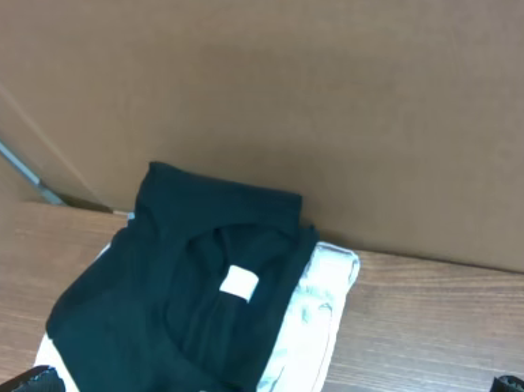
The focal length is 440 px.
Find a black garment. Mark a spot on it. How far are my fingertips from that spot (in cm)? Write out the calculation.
Where the fingertips would meet: at (273, 391), depth: about 9.5 cm
Black garment: at (159, 338), depth: about 37.4 cm
Forward = object depth - fingertip depth = 37.4 - 9.5 = 27.9 cm
Right of the fingertips: about -9.9 cm
Down from the fingertips: about 5.3 cm
Distance = sqrt(forward^2 + right^2 + down^2) = sqrt(27.9^2 + (-9.9)^2 + 5.3^2) = 30.1 cm
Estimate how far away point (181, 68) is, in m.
0.343
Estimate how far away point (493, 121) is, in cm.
31.7
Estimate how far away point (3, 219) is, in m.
0.600
